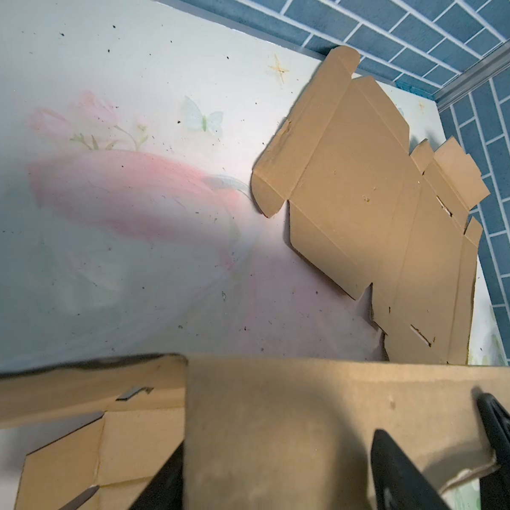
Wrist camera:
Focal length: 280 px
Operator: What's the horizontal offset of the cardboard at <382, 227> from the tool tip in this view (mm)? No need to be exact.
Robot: 153 to the right
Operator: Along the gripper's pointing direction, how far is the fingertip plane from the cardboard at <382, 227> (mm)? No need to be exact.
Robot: 355
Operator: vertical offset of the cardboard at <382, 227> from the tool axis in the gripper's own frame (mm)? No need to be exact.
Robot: 42 down
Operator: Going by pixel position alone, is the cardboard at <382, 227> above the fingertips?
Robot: yes
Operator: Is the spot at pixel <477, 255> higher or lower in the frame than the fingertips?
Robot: higher
